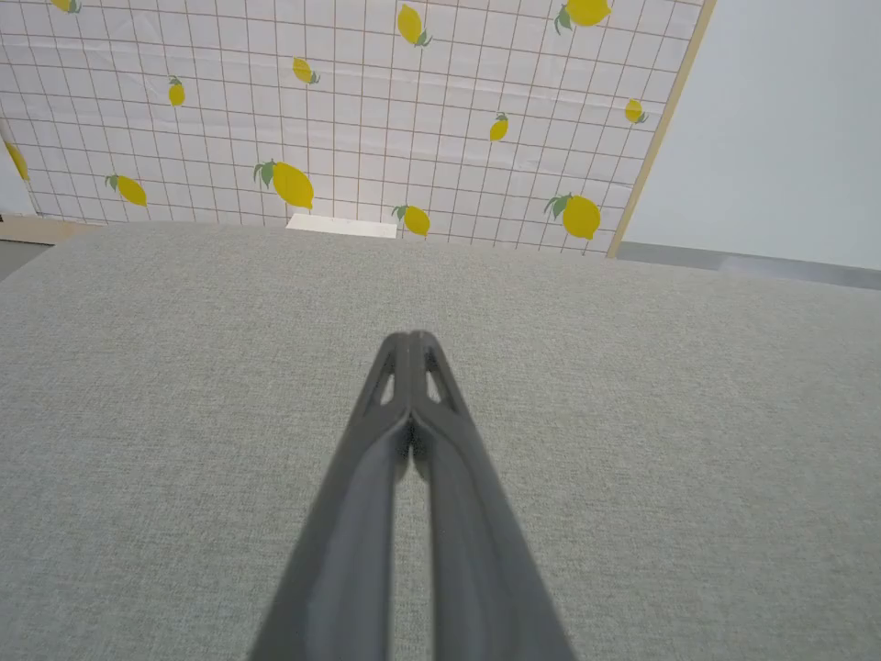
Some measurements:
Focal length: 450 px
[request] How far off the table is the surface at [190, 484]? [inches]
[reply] It's 0.0 inches up.
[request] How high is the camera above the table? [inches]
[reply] It's 7.6 inches up.
